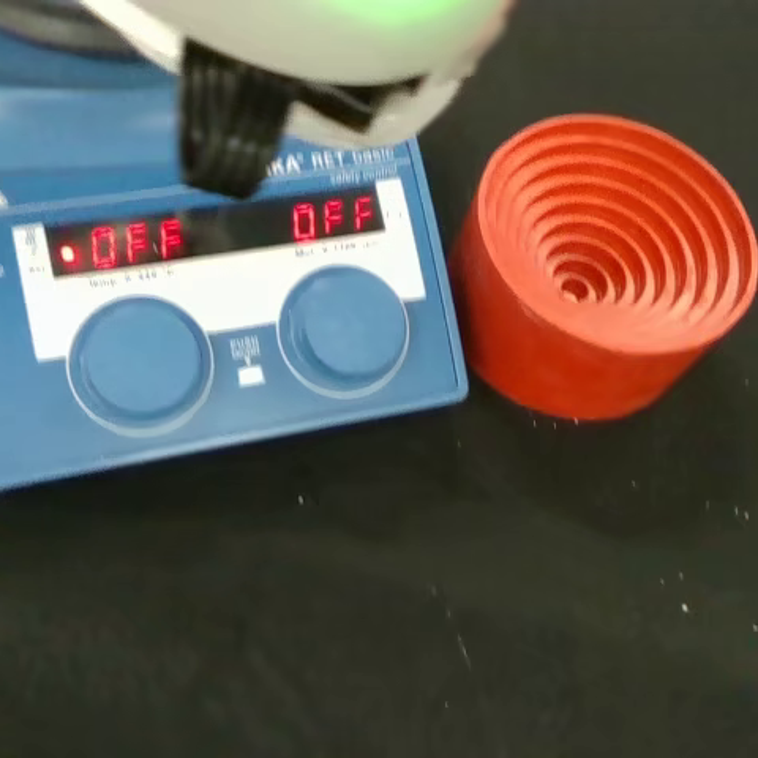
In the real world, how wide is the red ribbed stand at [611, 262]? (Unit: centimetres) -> 9.1 centimeters
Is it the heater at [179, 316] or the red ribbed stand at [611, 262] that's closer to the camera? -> The heater
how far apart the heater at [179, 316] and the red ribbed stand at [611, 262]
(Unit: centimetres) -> 16.3 centimeters
